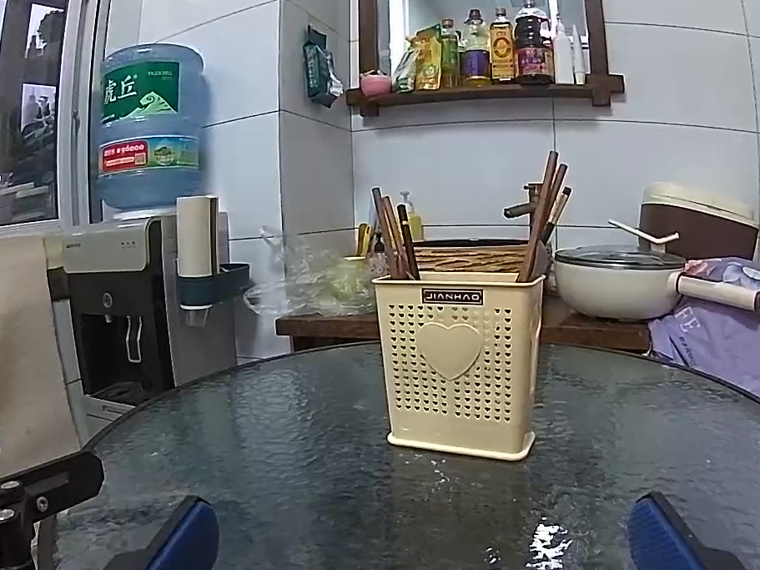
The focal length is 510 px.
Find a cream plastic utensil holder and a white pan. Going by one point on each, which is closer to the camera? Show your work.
Cream plastic utensil holder: pixel (456, 335), depth ≈ 42.7 cm
White pan: pixel (600, 282), depth ≈ 93.3 cm
Compare the depths: 42.7 < 93.3
Closer: cream plastic utensil holder
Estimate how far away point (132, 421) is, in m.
0.54
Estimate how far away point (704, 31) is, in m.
1.07
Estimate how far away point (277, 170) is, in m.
1.10
